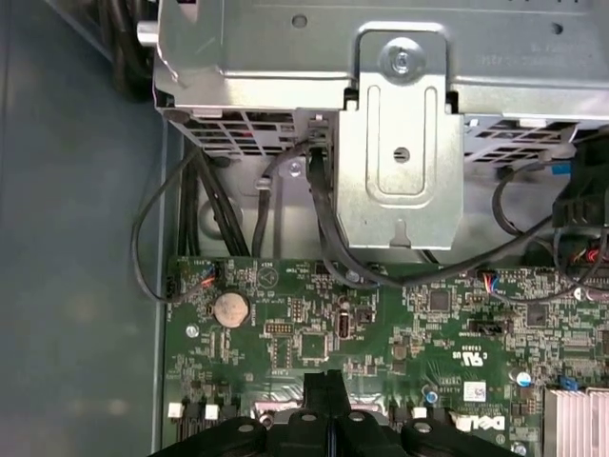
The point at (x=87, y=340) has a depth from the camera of 0.148 m.
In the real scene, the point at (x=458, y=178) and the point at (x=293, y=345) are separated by 0.135 m, point to point.
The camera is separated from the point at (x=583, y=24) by 0.144 m.
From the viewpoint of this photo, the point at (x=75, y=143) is 0.139 m away.
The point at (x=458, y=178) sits 0.143 m from the camera.
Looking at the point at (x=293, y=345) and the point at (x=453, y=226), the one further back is the point at (x=293, y=345).
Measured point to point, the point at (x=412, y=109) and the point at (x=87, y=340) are 0.156 m apart.
